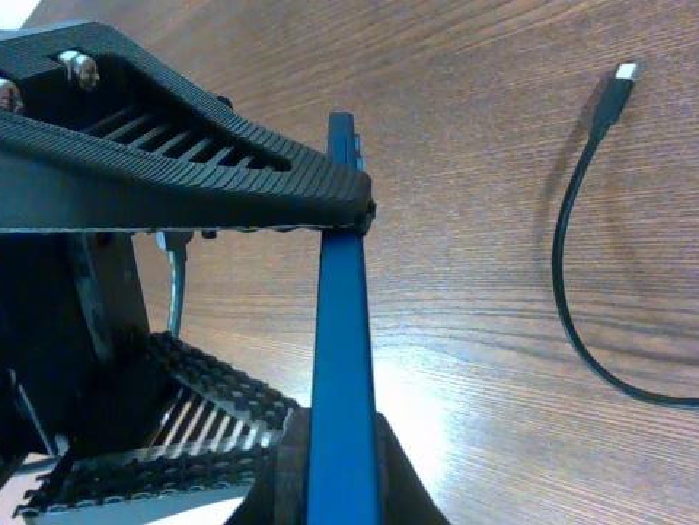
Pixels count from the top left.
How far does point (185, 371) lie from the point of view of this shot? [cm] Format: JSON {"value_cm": 15.1}
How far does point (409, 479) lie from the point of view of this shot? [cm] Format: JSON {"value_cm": 6.5}
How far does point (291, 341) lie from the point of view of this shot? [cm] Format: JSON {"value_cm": 37.9}
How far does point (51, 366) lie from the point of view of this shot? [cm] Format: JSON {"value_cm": 12.4}
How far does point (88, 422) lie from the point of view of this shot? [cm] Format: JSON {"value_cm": 13.4}
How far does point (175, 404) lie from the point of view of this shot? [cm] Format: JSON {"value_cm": 14.5}
